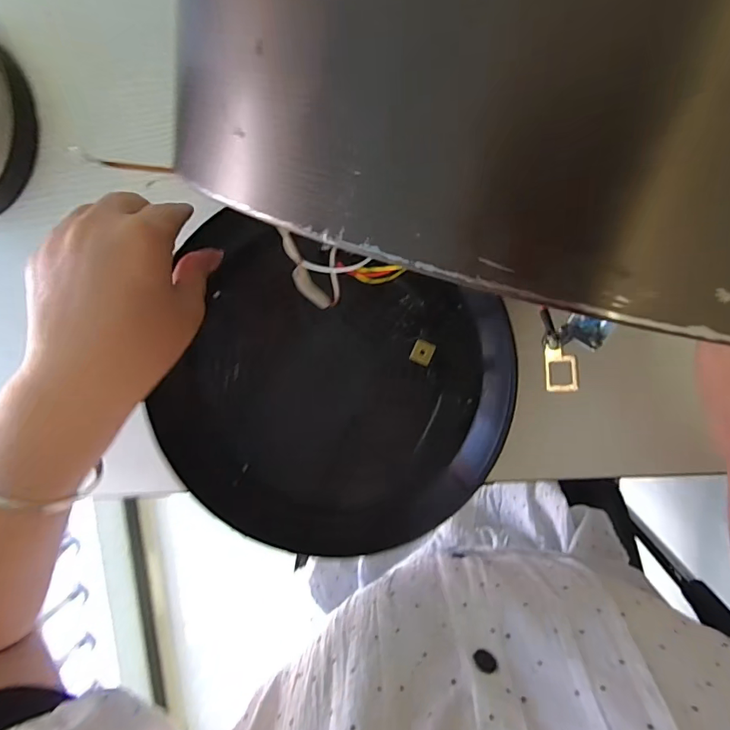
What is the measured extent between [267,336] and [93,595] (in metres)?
1.148

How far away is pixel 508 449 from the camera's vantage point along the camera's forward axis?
14.02 inches

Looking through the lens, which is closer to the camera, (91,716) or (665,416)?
(91,716)

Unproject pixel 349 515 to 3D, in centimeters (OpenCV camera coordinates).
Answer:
(-1.2, 11.4, 34.4)

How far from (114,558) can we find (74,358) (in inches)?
46.64

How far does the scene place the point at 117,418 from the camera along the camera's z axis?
0.223m

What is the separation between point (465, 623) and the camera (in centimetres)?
23.6

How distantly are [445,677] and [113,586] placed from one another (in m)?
1.228

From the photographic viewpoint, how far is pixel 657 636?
21.3cm

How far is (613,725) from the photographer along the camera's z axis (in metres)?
0.181

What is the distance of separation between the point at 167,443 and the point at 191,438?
0.054 feet

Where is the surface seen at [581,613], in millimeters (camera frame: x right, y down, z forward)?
(108, 124, 225)

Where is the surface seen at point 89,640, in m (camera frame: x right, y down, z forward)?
(-0.679, 0.682, 1.138)

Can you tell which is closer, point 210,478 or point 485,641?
point 485,641

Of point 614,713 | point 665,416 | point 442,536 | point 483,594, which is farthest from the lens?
point 442,536

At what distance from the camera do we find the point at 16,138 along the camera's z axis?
0.339 meters

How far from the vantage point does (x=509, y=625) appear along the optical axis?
231 millimetres

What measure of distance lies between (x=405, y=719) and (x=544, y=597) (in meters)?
0.092

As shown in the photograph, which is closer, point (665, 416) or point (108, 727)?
point (108, 727)

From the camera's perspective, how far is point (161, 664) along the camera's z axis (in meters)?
1.296

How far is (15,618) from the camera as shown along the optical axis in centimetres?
26.3

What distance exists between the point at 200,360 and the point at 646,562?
698 millimetres

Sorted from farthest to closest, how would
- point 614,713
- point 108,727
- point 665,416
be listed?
point 665,416 → point 108,727 → point 614,713
